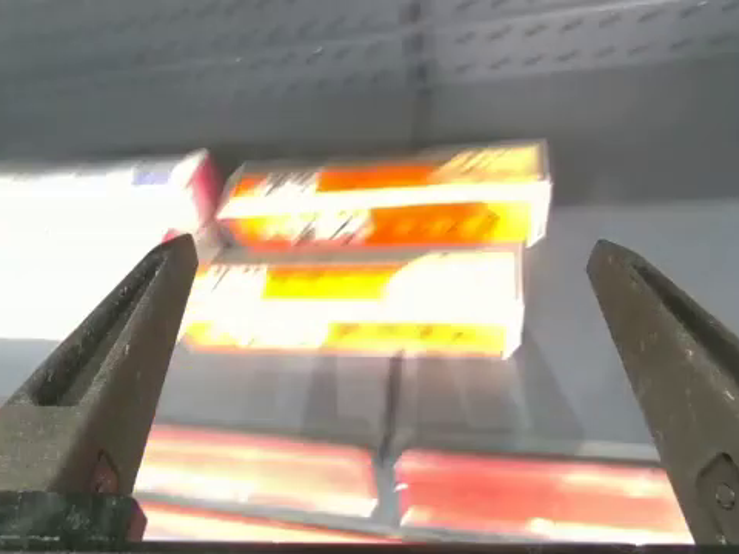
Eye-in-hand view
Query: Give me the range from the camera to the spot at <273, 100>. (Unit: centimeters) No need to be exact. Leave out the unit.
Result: 43
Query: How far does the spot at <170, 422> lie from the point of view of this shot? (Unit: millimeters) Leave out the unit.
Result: 286
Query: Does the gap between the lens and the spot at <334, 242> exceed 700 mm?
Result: No.
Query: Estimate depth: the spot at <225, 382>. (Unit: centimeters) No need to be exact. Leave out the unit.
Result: 29
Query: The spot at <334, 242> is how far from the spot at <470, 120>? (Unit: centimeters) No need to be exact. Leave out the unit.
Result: 14
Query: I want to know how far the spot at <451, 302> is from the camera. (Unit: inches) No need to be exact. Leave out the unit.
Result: 10
